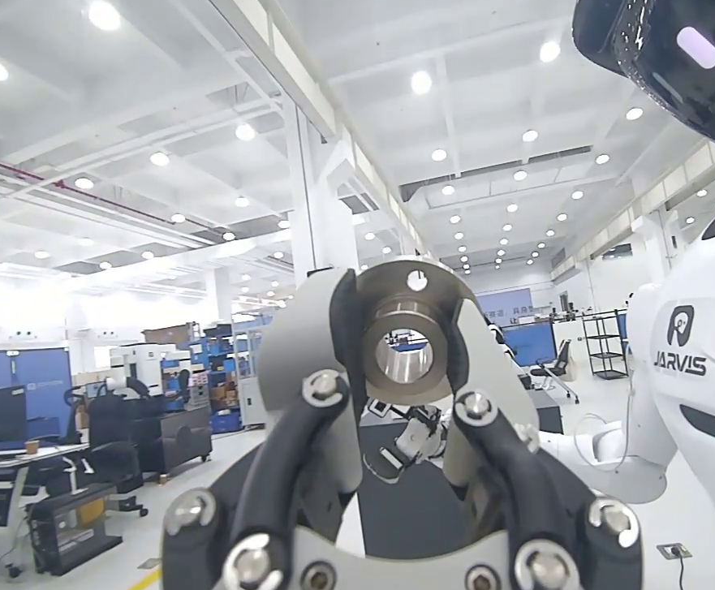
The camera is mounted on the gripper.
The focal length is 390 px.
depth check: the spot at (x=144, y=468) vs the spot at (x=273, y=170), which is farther the spot at (x=273, y=170)
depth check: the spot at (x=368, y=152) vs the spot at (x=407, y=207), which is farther the spot at (x=407, y=207)
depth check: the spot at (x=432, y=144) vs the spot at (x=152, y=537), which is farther the spot at (x=432, y=144)
